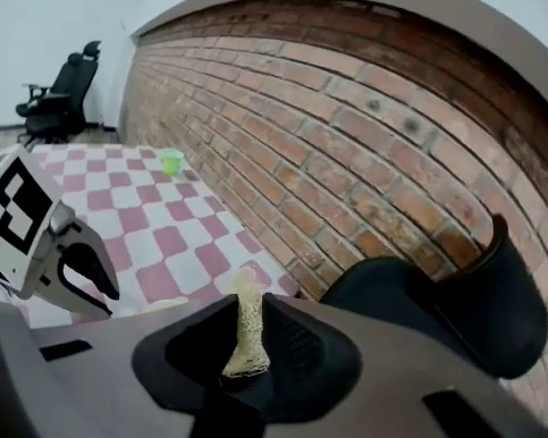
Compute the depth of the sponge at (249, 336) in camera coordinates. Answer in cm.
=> Approximately 10.6 centimeters.
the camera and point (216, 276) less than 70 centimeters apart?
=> Yes
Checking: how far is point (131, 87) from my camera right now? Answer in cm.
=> Roughly 125.3 centimeters.
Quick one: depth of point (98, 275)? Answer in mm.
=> It's about 144 millimeters away.
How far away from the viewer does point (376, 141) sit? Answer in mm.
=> It's roughly 312 millimeters from the lens.
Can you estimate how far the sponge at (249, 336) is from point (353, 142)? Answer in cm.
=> Straight line: 38.4 centimeters.
